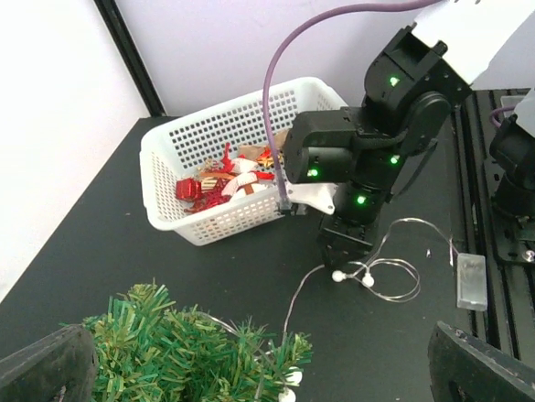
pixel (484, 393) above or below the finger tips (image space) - Below
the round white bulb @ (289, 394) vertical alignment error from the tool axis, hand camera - Down by 20 cm
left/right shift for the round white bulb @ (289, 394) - Right by 2 cm
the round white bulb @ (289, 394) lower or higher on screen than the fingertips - Lower
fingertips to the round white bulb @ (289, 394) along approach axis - 15 cm
